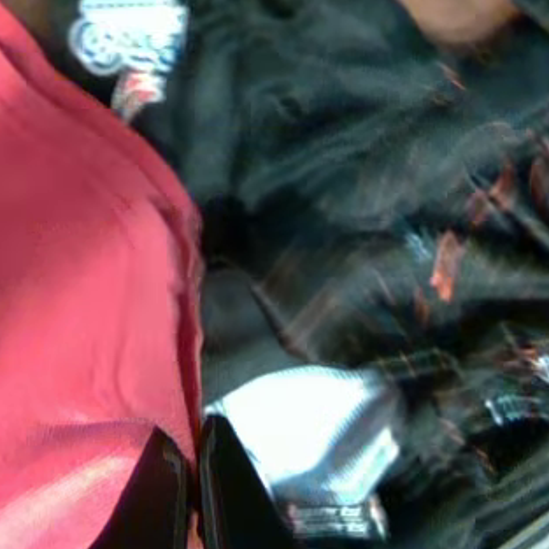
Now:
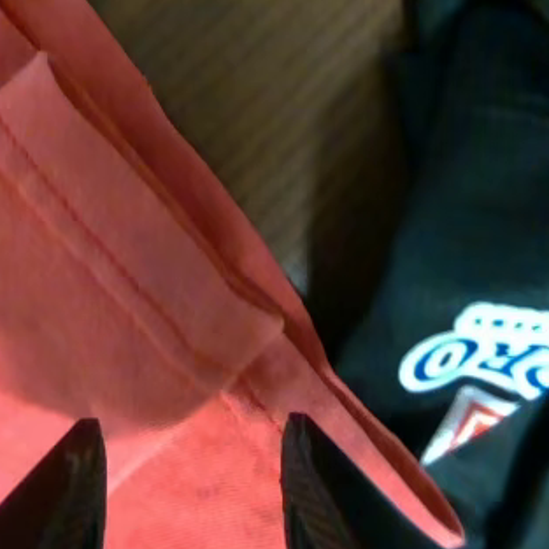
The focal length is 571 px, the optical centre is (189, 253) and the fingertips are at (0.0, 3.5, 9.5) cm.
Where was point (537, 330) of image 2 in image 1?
[122, 7]
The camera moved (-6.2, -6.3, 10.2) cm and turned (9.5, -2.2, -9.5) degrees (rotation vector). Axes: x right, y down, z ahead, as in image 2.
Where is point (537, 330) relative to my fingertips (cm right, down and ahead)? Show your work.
Match in image 1: (122, 7)
Lens distortion: small
With the camera's turn undone = (122, 7) rotated by (-9.5, 2.2, 9.5) degrees = (179, 107)
Disparity in x = 179 - 537 = -358 px
Pixels from centre = 179 - 189 = -10 px
Depth = (focal length * move right - pixels from centre * move ahead) / disparity = (571 * (-6.2) - (-10) * 10.2) / (-358) = (-3540.2 - (-102)) / (-358) = -3438.2 / (-358) = 9.6 cm
Right of the camera = (x - centre x) * depth / focal length = (537 - 189) * 9.6 / 571 = 5.9 cm
Down from the camera = (y - centre y) * depth / focal length = (330 - 253) * 9.6 / 571 = 1.3 cm
From the fingertips = (right, down, depth) - fingertips = (5.9, 1.3, 9.6) - (0.0, 3.5, 9.5) = (5.9, -2.2, 0.1) cm
Would the fingertips close on that exact spot? no
